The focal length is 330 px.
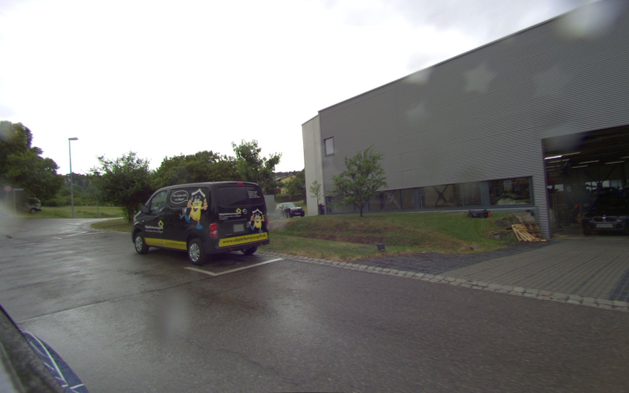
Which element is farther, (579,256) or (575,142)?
(575,142)

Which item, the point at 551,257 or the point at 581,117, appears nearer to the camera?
the point at 551,257

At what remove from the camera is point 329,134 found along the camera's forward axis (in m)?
25.3

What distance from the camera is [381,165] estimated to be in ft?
60.3

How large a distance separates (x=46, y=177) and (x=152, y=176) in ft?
89.8

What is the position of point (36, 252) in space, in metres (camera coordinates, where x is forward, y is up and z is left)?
(9.43, -1.61, 7.88)

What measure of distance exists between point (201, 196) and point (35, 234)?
1286 cm

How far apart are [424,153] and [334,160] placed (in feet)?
24.4

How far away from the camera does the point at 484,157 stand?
16765 millimetres

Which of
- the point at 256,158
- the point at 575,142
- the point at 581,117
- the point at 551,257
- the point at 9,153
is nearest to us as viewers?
the point at 551,257

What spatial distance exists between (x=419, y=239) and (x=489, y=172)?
6.44 meters

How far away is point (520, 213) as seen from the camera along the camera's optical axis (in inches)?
587

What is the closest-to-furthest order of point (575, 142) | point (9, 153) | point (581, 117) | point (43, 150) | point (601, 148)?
point (581, 117), point (575, 142), point (601, 148), point (9, 153), point (43, 150)

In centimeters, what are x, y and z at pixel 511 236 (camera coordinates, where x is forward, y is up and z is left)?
(1359, -168, -838)

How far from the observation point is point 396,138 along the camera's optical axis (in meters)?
20.7

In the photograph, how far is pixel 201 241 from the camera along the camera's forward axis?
722cm

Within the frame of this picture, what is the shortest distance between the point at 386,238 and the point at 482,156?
7250mm

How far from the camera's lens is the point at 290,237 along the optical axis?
1106 cm

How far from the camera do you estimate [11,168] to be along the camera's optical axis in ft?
110

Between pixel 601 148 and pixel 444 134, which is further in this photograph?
pixel 601 148

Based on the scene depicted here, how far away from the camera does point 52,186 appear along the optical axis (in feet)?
118

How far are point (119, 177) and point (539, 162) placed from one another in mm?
20556

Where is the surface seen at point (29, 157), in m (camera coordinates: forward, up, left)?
(33.85, 3.83, 28.96)
